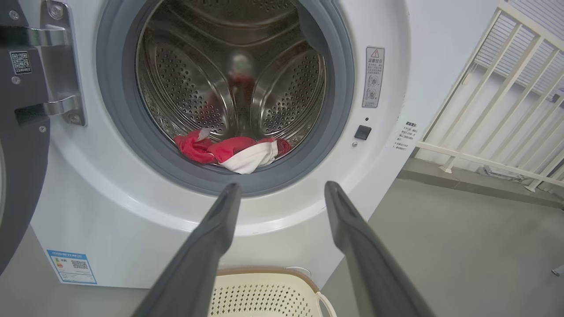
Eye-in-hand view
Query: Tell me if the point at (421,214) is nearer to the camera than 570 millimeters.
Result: no
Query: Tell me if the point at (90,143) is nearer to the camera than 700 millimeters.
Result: yes
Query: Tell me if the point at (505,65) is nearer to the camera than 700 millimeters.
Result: no
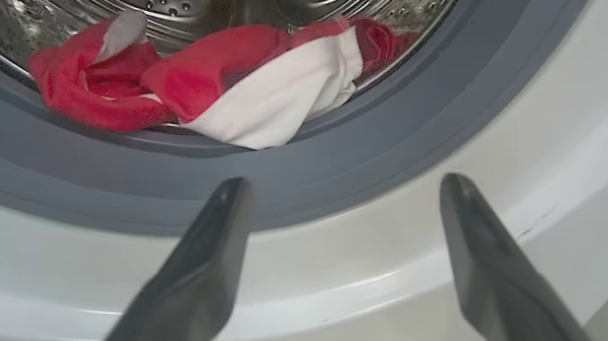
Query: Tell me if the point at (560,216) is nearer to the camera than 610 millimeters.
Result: yes
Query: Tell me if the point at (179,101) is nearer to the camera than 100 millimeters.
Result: no
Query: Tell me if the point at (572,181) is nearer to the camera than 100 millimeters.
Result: no
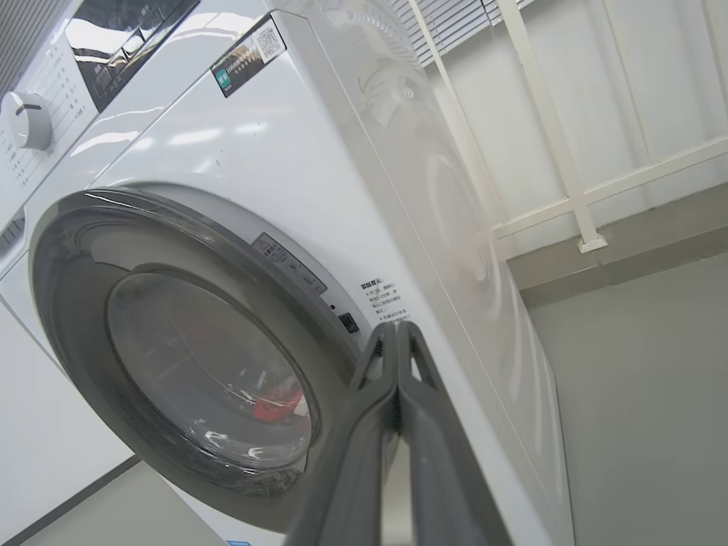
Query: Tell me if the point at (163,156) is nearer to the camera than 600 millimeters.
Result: yes
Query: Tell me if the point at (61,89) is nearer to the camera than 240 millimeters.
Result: no
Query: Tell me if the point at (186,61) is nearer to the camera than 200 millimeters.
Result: no
